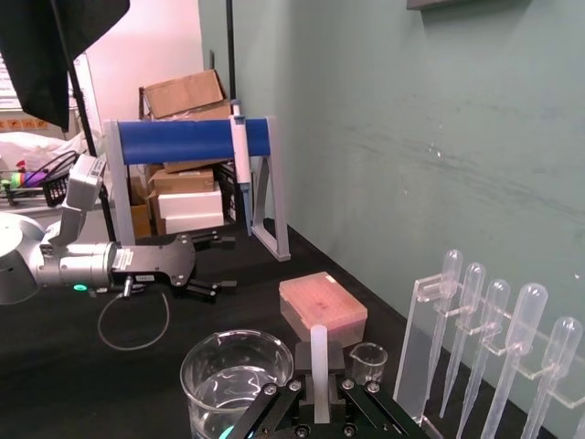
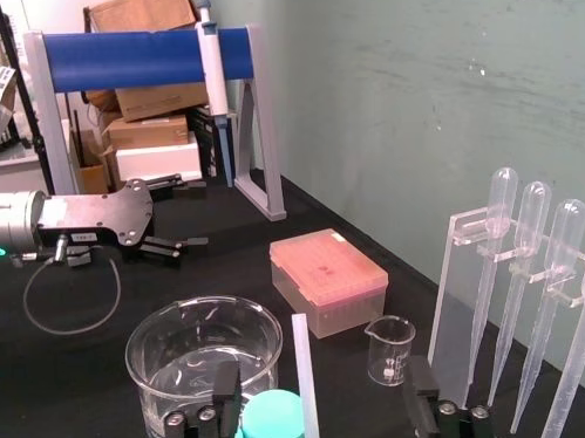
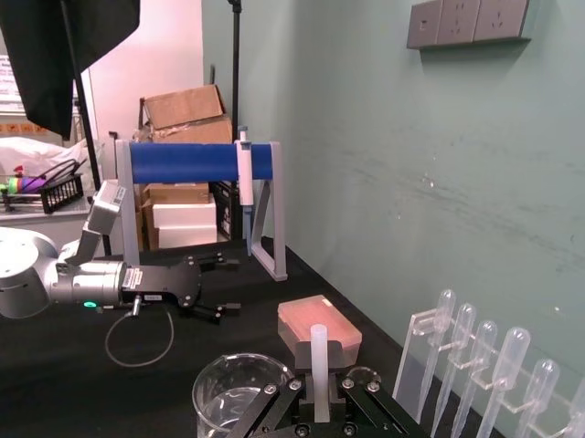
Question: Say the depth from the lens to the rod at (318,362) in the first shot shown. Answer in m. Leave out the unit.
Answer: 0.15

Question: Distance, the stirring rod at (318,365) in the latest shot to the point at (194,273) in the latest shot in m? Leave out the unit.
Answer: 0.37

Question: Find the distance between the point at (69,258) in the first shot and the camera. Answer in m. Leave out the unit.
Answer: 0.42

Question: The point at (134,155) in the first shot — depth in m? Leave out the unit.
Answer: 0.59

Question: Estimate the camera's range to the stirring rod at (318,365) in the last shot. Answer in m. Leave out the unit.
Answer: 0.15

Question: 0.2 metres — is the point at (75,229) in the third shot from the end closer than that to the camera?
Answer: no

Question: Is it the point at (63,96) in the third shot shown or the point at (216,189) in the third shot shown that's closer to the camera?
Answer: point at (63,96) in the third shot shown

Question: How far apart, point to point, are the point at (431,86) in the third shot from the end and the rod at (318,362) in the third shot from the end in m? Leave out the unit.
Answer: 0.78

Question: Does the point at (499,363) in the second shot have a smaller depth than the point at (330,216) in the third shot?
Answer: yes

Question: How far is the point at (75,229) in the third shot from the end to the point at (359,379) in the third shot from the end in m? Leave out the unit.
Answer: 0.36

